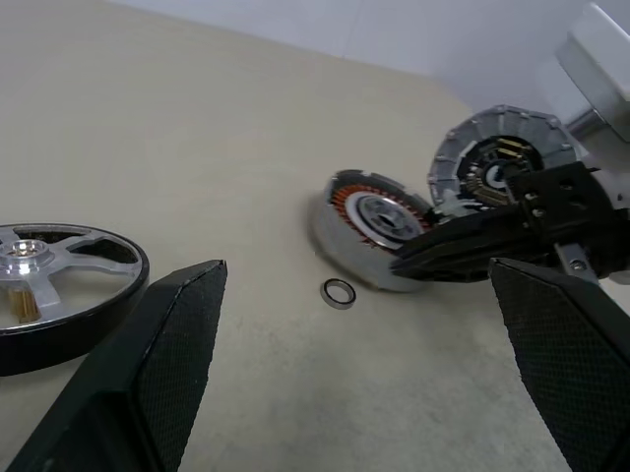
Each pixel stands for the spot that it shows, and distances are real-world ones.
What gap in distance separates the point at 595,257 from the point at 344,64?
0.596 meters

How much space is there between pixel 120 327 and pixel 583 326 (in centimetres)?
8.0

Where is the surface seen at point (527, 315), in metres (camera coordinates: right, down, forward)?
(0.047, 0.017, 0.085)

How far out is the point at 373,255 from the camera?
0.212 meters

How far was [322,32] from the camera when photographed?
0.616m

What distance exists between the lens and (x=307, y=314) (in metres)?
0.189

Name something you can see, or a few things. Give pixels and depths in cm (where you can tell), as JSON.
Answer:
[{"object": "spoked rotor", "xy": [61, 287]}, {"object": "lid", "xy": [499, 157], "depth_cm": 21.0}]

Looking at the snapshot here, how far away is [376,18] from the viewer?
0.635 metres

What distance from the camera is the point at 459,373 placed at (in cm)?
19.1

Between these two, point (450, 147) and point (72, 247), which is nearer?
point (72, 247)

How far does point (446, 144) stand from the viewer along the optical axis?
22.9 centimetres

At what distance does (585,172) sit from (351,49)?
0.571m

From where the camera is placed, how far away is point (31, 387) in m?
0.128

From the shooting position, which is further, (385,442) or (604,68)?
(385,442)

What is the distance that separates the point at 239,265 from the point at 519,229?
0.134 m

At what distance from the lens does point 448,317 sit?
8.72 inches

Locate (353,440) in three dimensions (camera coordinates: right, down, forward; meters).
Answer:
(0.015, 0.077, 0.148)
